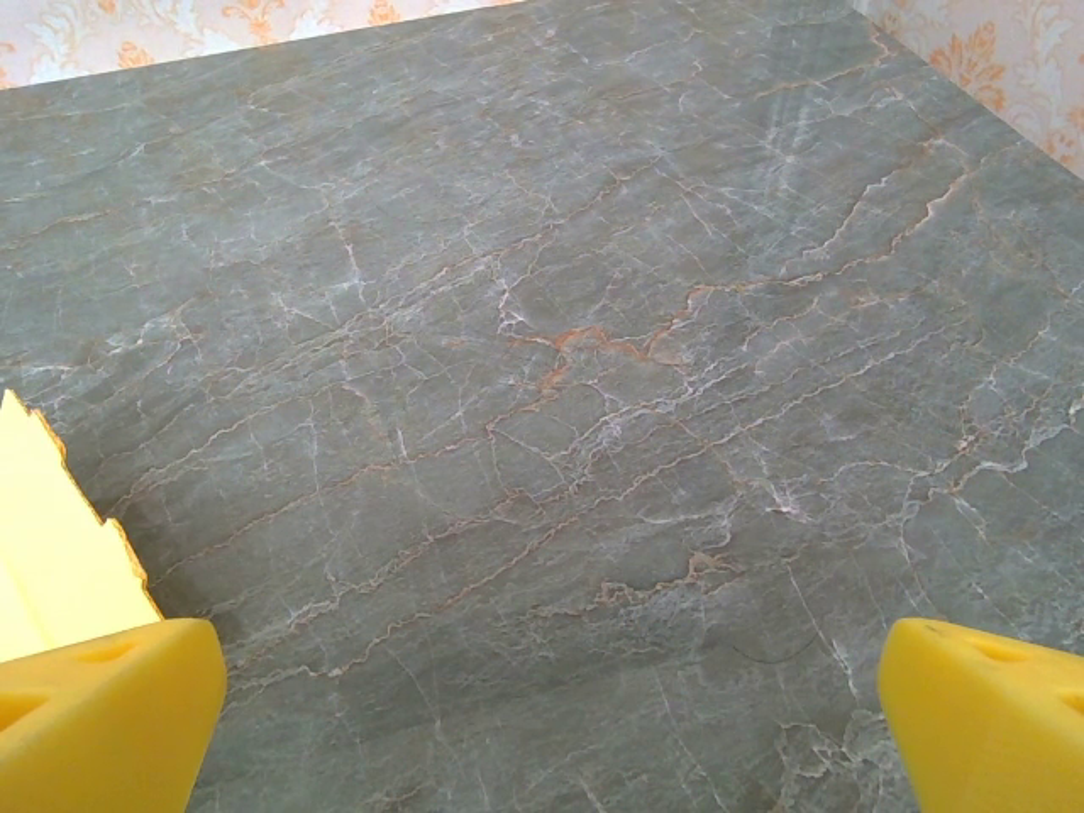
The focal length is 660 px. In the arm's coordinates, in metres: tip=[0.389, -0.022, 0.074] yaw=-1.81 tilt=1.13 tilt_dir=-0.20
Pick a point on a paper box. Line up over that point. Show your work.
Paper box: at (53, 544)
Spot straight below the gripper: (573, 744)
Gap right in the picture ≈ -0.123 m
Gap up in the picture ≈ 0.042 m
Picture right, in the arm's axes = (cos(yaw), sin(yaw)) = (cos(-1.81), sin(-1.81)) = (-0.237, -0.972)
Picture up, in the arm's axes = (-sin(yaw), cos(yaw)) = (0.972, -0.237)
Move = gap right × picture right + gap up × picture up = -0.123 × (-0.237, -0.972) + 0.042 × (0.972, -0.237) = (0.070, 0.110) m
Goal = tip + move = (0.389, -0.022) + (0.070, 0.110) = (0.459, 0.088) m
Length of the move = √(0.070² + 0.110²) = 0.130 m
Lined up to begin with (within 0.02 m)? 0.130 ≥ 0.02, so no
